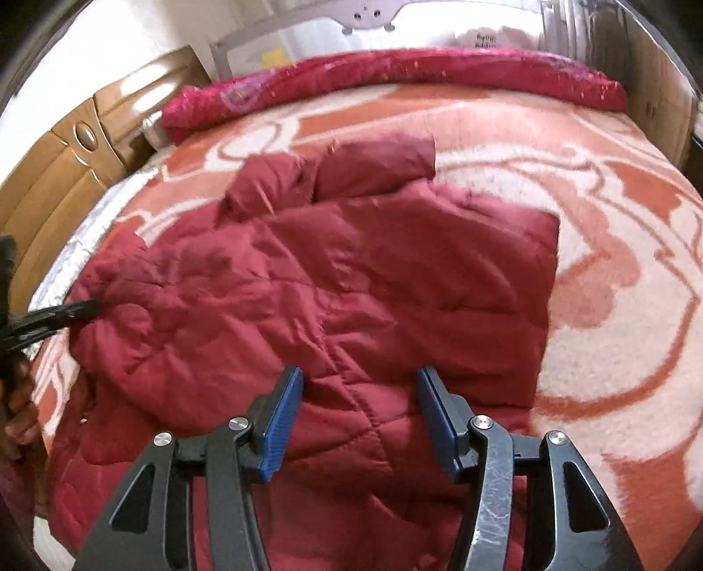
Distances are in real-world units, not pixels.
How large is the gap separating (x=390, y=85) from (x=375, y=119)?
303 mm

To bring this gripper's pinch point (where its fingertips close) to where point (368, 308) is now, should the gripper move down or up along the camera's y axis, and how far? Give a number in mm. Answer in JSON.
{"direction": "up", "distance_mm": 33}

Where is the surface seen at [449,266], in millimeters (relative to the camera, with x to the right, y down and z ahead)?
(48, -18, 133)

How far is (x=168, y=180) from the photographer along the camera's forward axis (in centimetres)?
53.3

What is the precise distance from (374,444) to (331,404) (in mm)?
25

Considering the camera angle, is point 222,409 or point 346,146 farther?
point 346,146

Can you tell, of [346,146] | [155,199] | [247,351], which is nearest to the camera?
[247,351]

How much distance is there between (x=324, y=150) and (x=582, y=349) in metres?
0.303

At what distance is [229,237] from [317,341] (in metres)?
0.109

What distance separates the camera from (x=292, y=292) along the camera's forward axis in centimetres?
14.3

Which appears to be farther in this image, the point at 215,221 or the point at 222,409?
the point at 215,221

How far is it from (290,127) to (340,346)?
21.80 inches

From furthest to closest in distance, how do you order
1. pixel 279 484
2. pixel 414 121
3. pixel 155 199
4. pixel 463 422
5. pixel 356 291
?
1. pixel 155 199
2. pixel 414 121
3. pixel 356 291
4. pixel 279 484
5. pixel 463 422

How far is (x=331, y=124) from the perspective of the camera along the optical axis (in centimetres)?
43.7

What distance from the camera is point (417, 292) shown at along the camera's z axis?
0.136 meters

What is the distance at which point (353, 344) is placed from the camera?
0.124 meters

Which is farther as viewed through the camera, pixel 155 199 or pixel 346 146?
pixel 155 199

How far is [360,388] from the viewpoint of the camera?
111mm

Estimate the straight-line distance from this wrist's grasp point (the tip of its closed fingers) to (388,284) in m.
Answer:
0.050

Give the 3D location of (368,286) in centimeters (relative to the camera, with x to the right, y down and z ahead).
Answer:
(0.6, -0.8, 14.4)

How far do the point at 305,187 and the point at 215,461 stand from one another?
24.5 centimetres

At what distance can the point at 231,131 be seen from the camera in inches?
24.38

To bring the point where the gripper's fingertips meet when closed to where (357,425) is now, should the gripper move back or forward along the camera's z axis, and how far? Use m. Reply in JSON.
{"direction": "back", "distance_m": 0.034}

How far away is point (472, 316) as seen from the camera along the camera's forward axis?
0.407ft

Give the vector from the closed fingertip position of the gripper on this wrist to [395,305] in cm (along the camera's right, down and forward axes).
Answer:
(1.8, -3.5, 0.7)

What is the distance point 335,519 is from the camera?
8.7cm

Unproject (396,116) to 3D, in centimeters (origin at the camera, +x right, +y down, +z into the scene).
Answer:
(7.2, -33.4, 40.3)
